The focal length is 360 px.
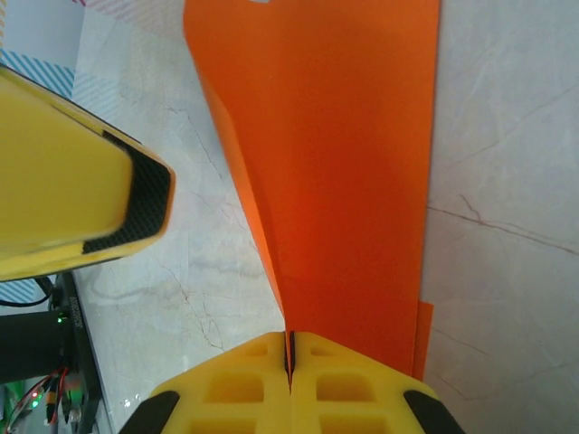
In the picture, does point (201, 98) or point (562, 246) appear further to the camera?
point (201, 98)

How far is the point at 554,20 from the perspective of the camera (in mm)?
71

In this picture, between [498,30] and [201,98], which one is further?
[201,98]

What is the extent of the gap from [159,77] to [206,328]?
0.166 meters

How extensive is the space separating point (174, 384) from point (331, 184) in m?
0.068

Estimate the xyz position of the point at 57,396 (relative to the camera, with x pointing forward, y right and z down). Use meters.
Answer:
(0.337, -0.218, 0.171)

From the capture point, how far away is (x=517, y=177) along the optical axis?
7.4cm

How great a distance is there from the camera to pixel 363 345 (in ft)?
0.319

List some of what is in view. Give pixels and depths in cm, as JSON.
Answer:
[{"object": "orange paper", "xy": [344, 181], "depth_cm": 10.4}]

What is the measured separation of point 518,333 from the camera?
73mm

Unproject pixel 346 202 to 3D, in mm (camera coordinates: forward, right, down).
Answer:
(103, 18, -4)

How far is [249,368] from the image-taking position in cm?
7.2

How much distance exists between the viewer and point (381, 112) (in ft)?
0.318

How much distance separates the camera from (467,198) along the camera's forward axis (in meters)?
0.082

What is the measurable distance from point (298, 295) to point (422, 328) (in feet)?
0.128

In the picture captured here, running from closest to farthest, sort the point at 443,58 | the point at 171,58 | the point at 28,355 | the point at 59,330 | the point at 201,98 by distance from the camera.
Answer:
the point at 443,58 < the point at 201,98 < the point at 171,58 < the point at 28,355 < the point at 59,330

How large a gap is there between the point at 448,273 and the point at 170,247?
160mm

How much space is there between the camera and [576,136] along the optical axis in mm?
67
